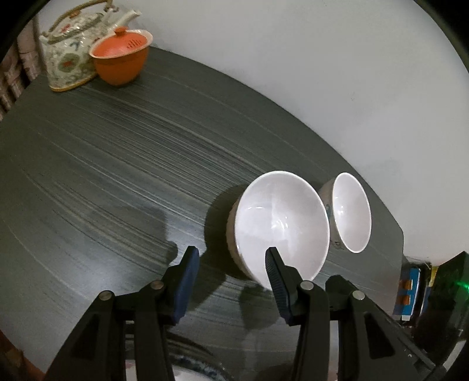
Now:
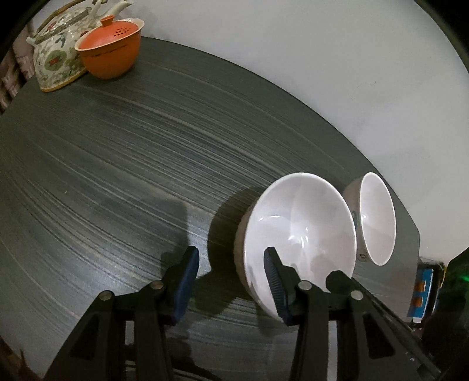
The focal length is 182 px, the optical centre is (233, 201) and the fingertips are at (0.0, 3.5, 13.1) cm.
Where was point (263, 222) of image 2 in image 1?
[248, 212]
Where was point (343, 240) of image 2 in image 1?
[317, 229]
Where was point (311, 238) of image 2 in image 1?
[290, 225]
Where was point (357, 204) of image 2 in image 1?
[331, 198]
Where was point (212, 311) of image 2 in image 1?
[207, 288]
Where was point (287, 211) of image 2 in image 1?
[269, 203]
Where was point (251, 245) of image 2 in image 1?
[240, 229]
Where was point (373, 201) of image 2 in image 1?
[348, 197]
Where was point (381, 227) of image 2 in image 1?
[356, 220]
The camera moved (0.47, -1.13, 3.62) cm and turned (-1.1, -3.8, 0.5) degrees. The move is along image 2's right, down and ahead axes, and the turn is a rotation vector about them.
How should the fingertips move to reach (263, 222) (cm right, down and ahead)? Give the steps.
Same point in image 1: (248, 212)
Lens distortion: small
Without the rotation = (248, 212) rotated by (1.1, 3.8, -0.5) degrees = (260, 208)
Disparity in y = 208 - 222 = -14 px
Pixels from centre = 208 - 201 = 7 px
Depth = (focal length · move down - pixels from centre · move ahead) / disparity = (182 · (-1.13) - 7 · 3.62) / (-14) = (-205.66 - 25.34) / (-14) = -231 / (-14) = 16.5 cm
Right of the camera = (x - centre x) · depth / focal length = (263 - 233) · 16.5 / 182 = 2.7 cm
Down from the camera = (y - centre y) · depth / focal length = (222 - 201) · 16.5 / 182 = 1.9 cm
From the fingertips = (right, down, depth) - fingertips = (2.7, 1.9, 16.5) - (0.0, 3.5, 13.1) = (2.7, -1.6, 3.4) cm
Between the fingers? no
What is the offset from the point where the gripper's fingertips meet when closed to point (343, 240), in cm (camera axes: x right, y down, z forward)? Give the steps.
Same point in image 1: (317, 229)
Lens distortion: too large to triangulate
Depth by eye ≈ 13.8 cm
Right of the camera ≈ 9.9 cm
Down from the camera ≈ 3.6 cm
From the fingertips = (right, down, depth) - fingertips = (9.9, 3.6, 13.8) - (0.0, 3.5, 13.1) = (9.9, 0.1, 0.7) cm
Between the fingers? no
